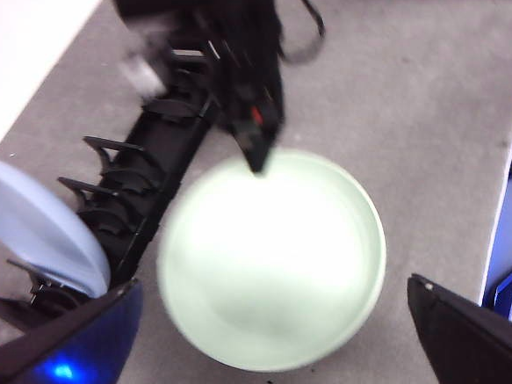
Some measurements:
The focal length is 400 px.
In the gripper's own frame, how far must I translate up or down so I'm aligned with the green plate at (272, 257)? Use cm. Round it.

It's 9 cm down.

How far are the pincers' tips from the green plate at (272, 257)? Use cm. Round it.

My estimate: 22 cm.

